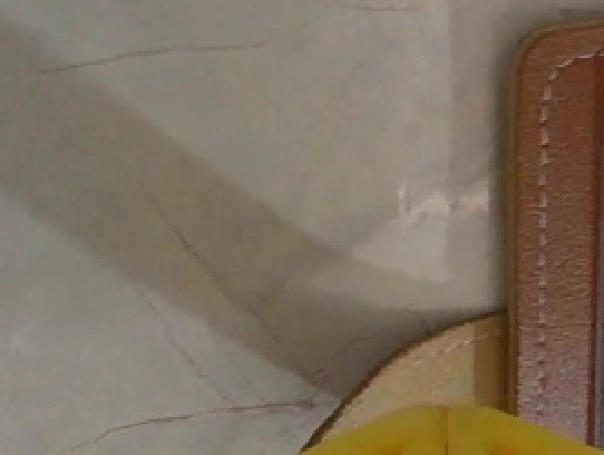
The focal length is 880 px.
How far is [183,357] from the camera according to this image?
0.388 ft

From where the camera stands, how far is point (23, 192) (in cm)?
10.5

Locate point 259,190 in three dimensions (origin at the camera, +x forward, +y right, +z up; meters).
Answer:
(0.109, -0.005, 0.005)

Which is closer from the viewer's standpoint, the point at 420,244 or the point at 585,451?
the point at 585,451

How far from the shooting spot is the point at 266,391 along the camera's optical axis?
0.123 meters

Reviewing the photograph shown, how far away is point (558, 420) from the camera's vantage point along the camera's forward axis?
0.127m

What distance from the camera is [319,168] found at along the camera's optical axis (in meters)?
0.109

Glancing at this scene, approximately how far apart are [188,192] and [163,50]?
0.058 feet

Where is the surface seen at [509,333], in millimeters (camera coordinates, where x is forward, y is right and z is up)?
(123, 29, -15)

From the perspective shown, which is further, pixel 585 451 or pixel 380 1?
pixel 380 1

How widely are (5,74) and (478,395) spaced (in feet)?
0.249

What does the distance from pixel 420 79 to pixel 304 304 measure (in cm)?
3.3

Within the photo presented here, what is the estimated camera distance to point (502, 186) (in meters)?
0.114

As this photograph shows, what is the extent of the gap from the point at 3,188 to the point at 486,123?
0.057m

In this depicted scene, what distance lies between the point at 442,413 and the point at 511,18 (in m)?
0.048

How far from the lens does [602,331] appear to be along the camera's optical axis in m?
0.120

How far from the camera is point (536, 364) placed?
0.121m

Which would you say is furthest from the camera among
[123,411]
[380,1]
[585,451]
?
[123,411]

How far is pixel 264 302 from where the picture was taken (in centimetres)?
11.6

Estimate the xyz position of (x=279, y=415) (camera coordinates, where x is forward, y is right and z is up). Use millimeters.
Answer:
(125, -2, -25)

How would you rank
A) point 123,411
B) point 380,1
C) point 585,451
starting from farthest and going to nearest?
point 123,411 → point 380,1 → point 585,451

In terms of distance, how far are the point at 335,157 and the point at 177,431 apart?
1.70 inches
